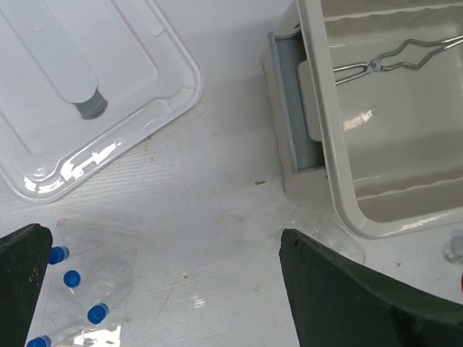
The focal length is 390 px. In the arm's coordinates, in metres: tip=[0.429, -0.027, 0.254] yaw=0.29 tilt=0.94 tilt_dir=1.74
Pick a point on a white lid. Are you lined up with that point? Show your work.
White lid: pixel (43, 45)
Spot straight below the gripper: (133, 217)
Gap right in the picture ≈ -0.090 m
Gap up in the picture ≈ 0.165 m
Picture right, in the arm's axes = (cos(yaw), sin(yaw)) = (cos(0.29), sin(0.29)) = (0.958, 0.286)
Picture up, in the arm's axes = (-sin(yaw), cos(yaw)) = (-0.286, 0.958)
Move = gap right × picture right + gap up × picture up = -0.090 × (0.958, 0.286) + 0.165 × (-0.286, 0.958) = (-0.133, 0.132) m
Goal = tip + move = (0.429, -0.027) + (-0.133, 0.132) = (0.296, 0.105) m
Distance to move = √((-0.133)² + 0.132²) = 0.187 m
Lined up (within 0.02 m)? 0.187 ≥ 0.02, so no
